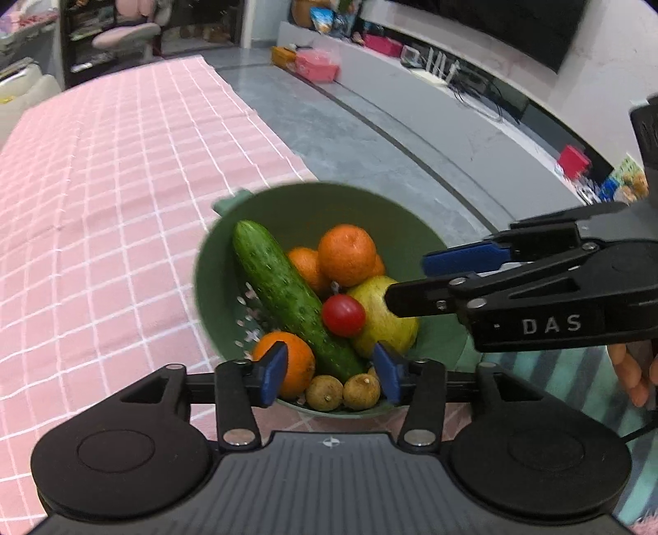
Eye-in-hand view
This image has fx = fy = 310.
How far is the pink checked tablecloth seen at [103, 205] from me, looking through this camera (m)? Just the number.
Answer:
0.294
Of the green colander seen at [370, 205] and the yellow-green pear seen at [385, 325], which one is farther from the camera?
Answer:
green colander
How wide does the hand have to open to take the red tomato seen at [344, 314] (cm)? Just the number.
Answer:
3.1
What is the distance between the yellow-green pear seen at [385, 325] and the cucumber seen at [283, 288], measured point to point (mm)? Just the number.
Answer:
77
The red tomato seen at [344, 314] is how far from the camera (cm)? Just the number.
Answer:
20.5
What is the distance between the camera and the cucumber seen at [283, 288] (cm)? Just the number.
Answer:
21.5
